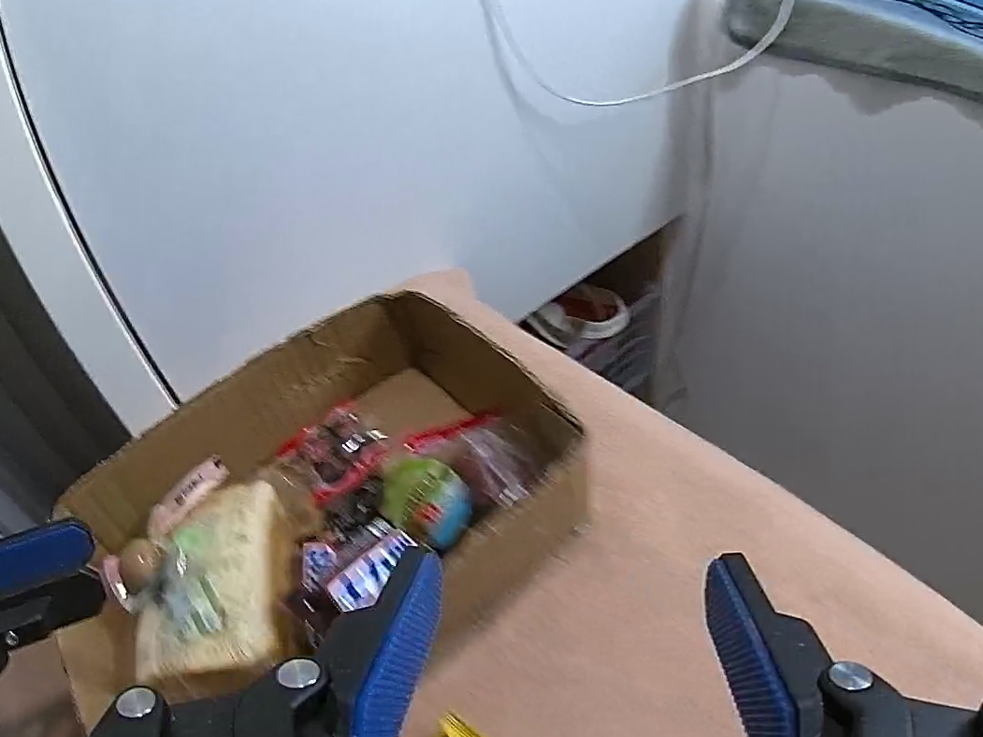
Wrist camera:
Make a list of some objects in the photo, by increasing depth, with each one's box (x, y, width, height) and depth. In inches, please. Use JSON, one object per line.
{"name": "green round package", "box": [381, 456, 90, 96], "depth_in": 10.3}
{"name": "red snack bag", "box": [275, 403, 112, 109], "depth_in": 10.4}
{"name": "cardboard box", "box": [55, 292, 532, 437], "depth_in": 13.9}

